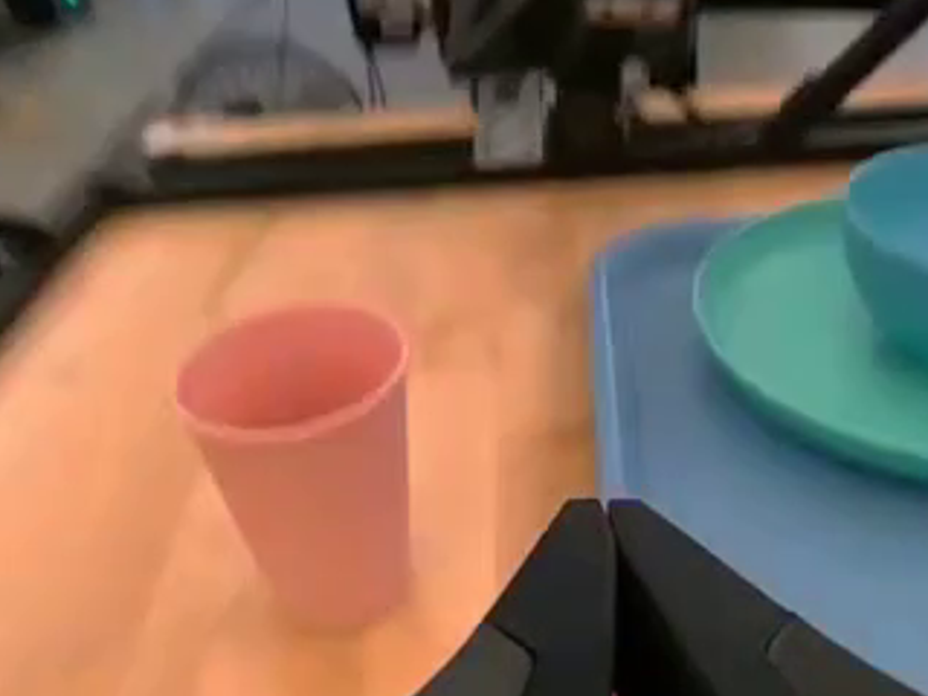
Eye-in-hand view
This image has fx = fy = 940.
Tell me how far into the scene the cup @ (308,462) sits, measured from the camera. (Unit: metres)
approximately 0.301 metres
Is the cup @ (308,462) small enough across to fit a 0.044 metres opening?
no
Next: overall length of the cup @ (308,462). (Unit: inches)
approximately 4.7 inches
